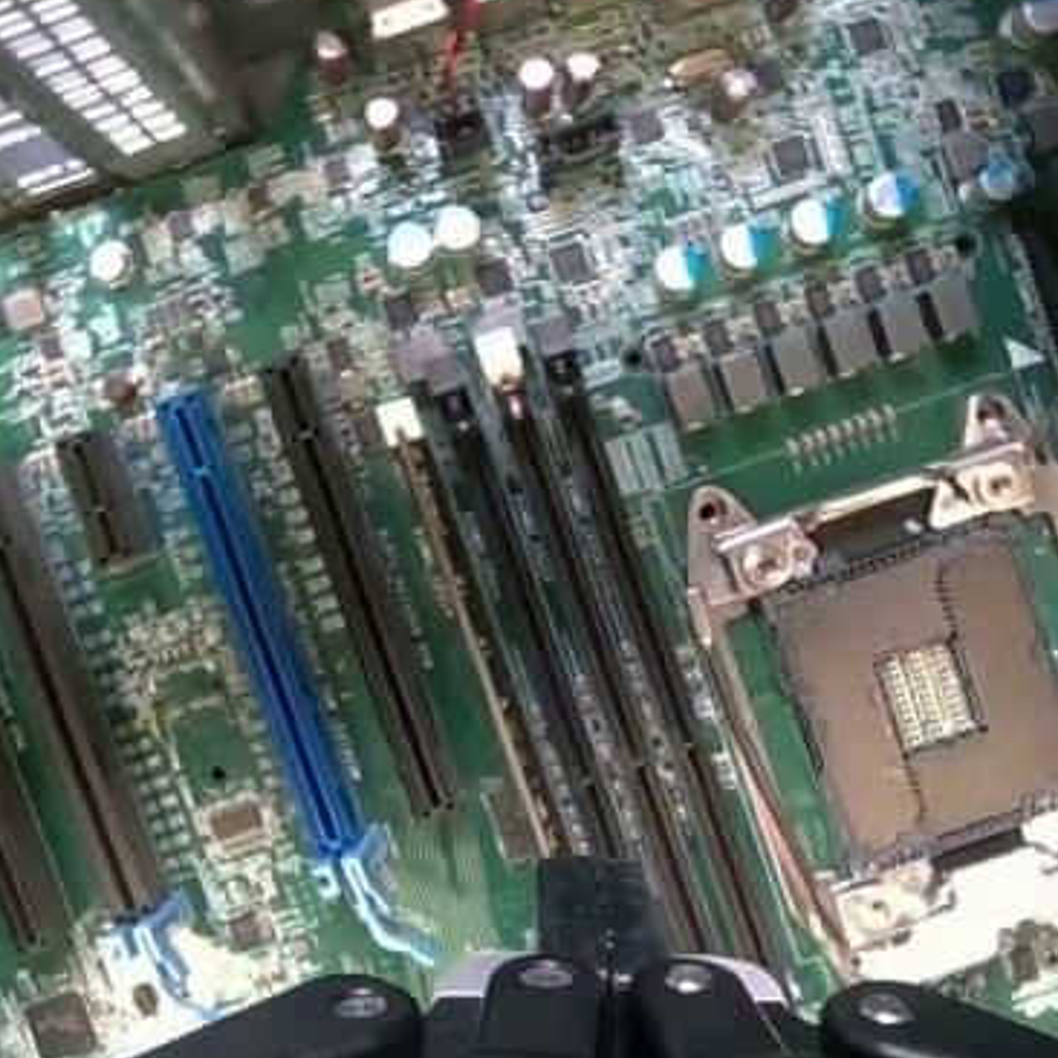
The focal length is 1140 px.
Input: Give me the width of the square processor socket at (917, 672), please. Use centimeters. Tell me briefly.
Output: The span of the square processor socket at (917, 672) from edge to edge is 4.9cm.
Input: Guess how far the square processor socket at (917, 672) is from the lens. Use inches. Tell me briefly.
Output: The distance between the lens and the square processor socket at (917, 672) is 8.5in.
